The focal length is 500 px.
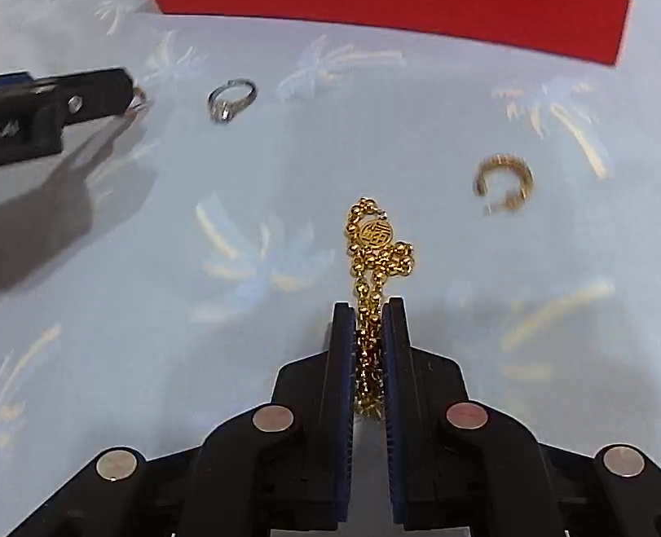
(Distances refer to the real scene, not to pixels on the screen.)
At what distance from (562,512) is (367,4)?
19.6cm

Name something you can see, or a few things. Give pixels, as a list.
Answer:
- gold chain necklace [378, 244]

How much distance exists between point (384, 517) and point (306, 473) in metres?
0.043

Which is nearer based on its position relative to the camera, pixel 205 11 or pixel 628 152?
pixel 628 152

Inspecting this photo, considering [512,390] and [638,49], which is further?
[638,49]

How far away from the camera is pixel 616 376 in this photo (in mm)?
110

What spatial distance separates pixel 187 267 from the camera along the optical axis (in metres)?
0.153

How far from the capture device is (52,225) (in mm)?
174

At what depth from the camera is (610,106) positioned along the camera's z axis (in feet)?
0.511

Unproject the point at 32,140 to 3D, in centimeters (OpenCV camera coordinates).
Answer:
(-8.4, -3.2, 12.0)

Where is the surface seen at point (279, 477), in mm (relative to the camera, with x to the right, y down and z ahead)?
(-8, 33, 74)

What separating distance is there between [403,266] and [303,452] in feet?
0.237

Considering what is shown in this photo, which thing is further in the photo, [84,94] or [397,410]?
[84,94]

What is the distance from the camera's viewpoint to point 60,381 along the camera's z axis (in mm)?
139

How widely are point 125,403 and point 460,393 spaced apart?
0.093m

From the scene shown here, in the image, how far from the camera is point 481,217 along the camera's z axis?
0.143 metres

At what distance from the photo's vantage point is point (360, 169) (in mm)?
160

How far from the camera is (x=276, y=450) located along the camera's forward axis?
0.254ft
